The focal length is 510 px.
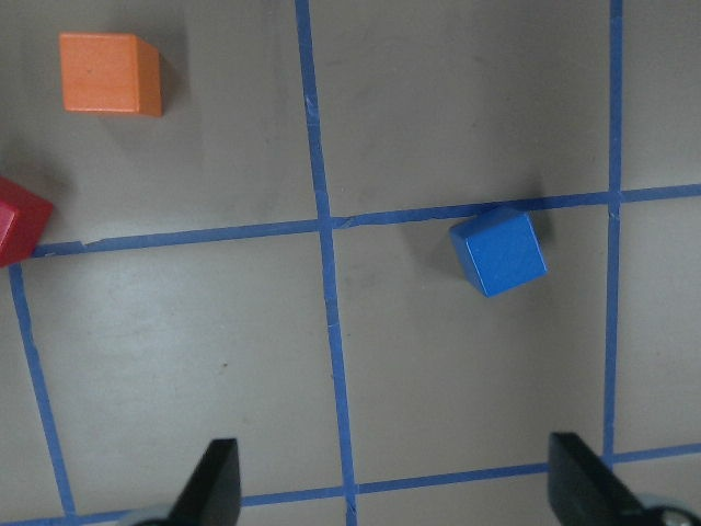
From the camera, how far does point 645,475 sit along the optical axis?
466 millimetres

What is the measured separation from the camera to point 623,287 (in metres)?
0.43

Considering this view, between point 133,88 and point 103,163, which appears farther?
point 103,163

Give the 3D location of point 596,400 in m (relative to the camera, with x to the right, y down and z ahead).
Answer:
(0.216, 0.120, 0.448)

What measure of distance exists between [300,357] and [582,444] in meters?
0.31

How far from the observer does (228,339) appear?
41.4 centimetres

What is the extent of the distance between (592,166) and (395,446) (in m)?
0.28

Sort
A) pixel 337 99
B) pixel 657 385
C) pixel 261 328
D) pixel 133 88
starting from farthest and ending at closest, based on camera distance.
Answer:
pixel 657 385 → pixel 261 328 → pixel 337 99 → pixel 133 88

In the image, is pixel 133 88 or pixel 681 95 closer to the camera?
pixel 133 88

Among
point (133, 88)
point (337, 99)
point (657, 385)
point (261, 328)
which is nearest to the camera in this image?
point (133, 88)

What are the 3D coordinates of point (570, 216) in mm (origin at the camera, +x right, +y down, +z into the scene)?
(176, -39, 410)

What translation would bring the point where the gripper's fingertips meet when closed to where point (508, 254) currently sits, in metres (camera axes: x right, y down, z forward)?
(0.099, -0.065, 0.200)

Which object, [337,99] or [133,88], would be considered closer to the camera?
[133,88]

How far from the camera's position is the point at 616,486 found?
114 millimetres

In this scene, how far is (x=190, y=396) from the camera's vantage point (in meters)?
0.42

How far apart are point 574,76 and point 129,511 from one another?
51.2 centimetres

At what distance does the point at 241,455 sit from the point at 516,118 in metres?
0.36

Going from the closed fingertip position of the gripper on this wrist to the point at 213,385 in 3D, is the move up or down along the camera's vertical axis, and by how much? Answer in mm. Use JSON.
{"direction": "down", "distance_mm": 42}

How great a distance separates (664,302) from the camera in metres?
0.43

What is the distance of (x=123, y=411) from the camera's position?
0.42 metres

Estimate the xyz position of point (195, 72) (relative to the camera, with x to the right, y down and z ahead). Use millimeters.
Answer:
(-114, -140, 371)

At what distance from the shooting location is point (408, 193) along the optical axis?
15.69 inches

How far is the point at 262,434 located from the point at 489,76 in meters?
0.34

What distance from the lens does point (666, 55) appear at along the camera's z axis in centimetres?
38.8

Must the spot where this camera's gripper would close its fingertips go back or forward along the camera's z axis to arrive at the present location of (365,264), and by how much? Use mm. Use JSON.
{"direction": "forward", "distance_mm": 248}

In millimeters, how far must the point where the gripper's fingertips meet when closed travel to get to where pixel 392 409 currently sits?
285

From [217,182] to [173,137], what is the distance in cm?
4.5
